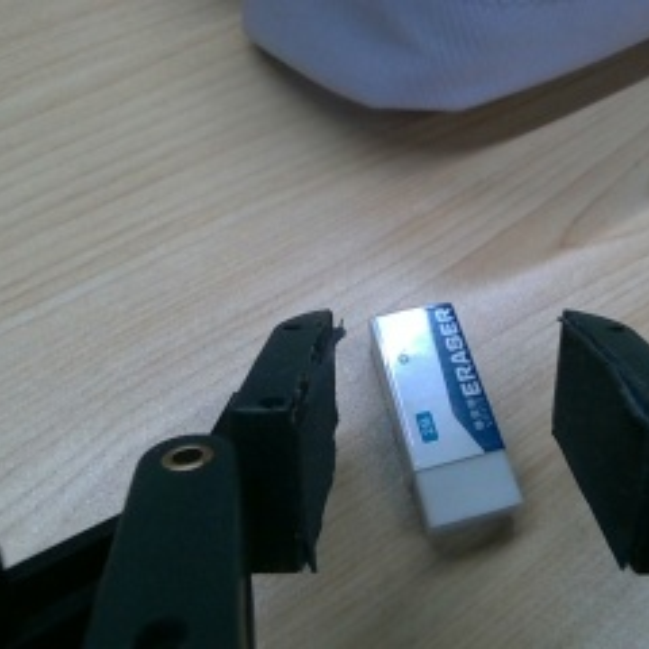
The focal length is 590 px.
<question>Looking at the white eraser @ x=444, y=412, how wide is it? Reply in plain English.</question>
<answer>That'd be about 0.7 in.</answer>
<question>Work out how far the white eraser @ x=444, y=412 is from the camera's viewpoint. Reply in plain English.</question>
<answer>4.3 in or so.</answer>
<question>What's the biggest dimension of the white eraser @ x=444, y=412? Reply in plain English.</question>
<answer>1.7 in or so.</answer>
